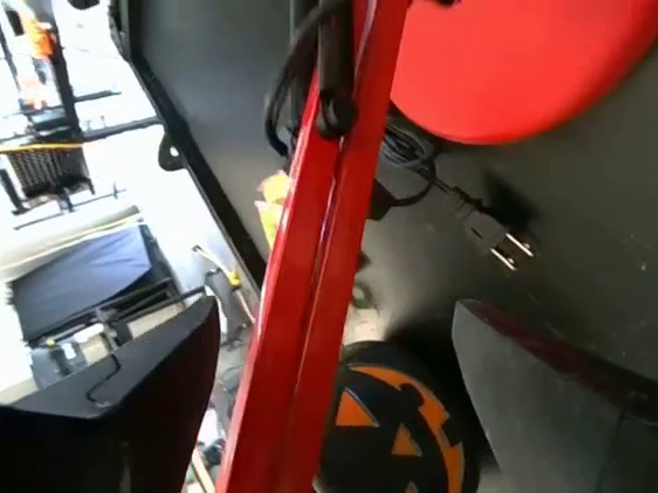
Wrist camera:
[request] I want to know how far the surface at (527, 147) is from the camera. Report lengths in cm. Write numbers in words.
[reply] twenty-three centimetres
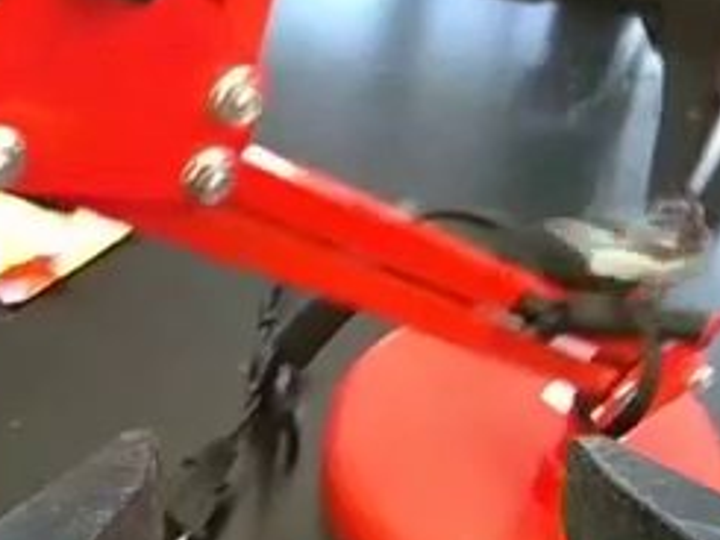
[request] I want to know how far the surface at (157, 10) is from the camera. Report lengths in cm. Write numbers in words.
[reply] fourteen centimetres
